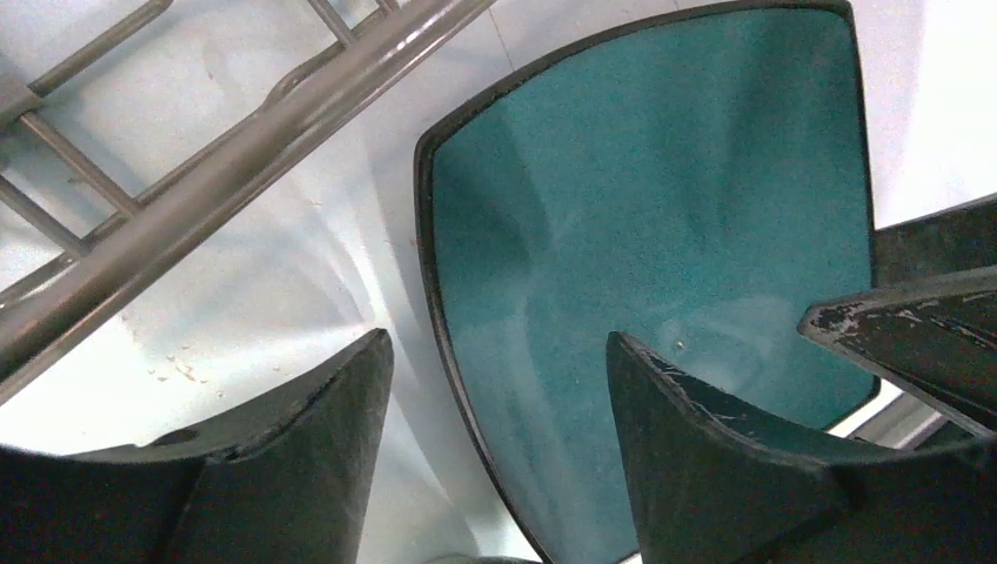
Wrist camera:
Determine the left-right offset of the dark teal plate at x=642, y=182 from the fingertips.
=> It's 5.4 centimeters right.
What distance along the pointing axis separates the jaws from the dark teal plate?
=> 6.3 centimeters forward.
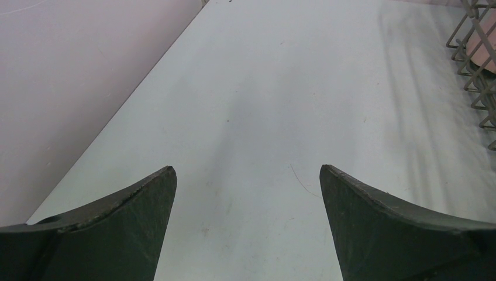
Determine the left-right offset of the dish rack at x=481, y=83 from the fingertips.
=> It's 28.8 centimeters right.
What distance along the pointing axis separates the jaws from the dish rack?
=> 16.7 centimeters forward.
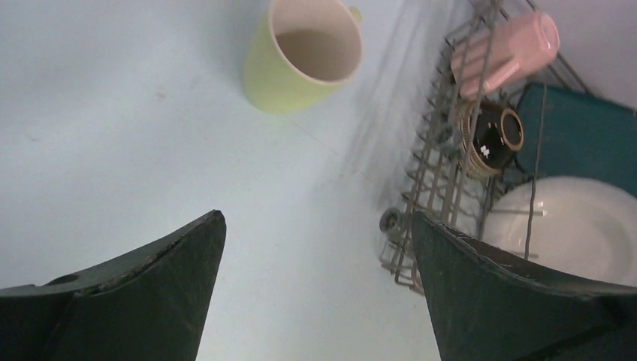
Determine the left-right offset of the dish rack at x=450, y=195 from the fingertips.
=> It's 17.3 centimeters right.
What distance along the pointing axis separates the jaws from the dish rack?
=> 17.2 centimeters forward.
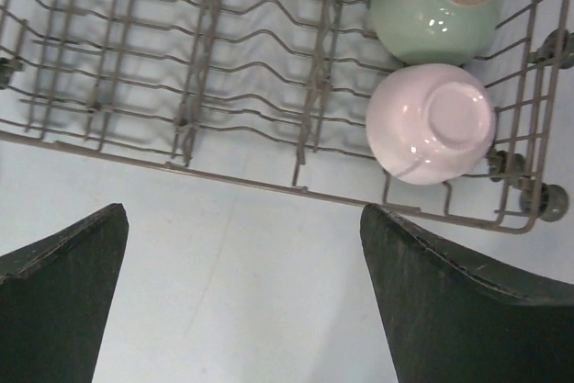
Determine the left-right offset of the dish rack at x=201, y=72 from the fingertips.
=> It's 4.0 centimeters left.
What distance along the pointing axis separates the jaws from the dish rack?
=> 23.0 centimeters forward.
